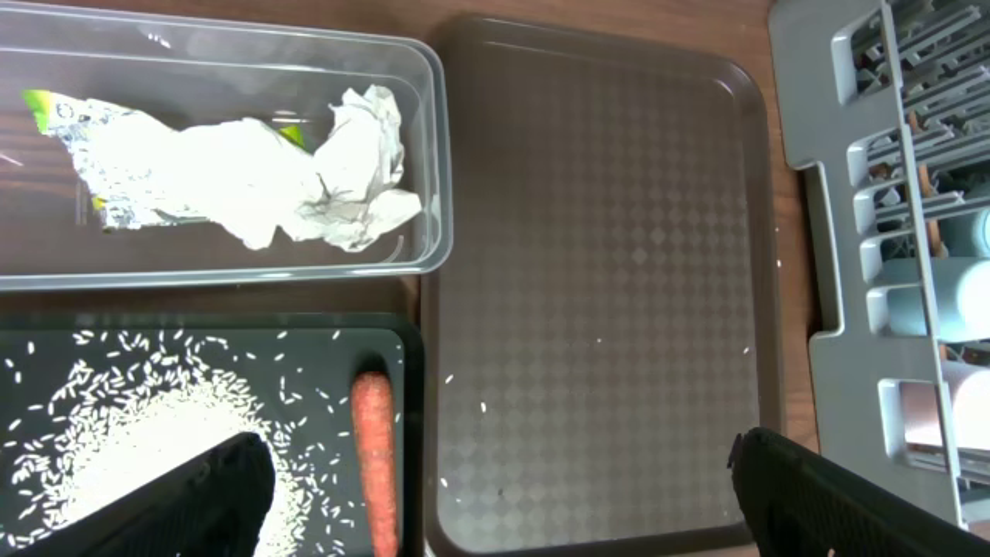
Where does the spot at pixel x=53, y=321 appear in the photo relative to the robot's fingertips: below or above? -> above
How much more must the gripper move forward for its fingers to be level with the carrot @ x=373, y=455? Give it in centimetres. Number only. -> 16.7
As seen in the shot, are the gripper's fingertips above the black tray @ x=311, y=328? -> no
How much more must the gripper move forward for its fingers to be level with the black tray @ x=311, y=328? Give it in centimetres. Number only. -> 21.8
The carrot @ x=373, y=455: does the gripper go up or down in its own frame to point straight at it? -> down
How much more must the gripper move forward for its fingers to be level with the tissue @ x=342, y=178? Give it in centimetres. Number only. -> 24.5
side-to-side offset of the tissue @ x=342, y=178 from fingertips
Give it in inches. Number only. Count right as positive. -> -3.9
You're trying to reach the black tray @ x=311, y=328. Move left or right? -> left
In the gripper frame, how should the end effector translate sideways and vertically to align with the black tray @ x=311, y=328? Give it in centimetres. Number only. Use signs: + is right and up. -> -12.5, -10.7
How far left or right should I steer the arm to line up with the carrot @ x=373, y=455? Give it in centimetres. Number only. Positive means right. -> -7.9
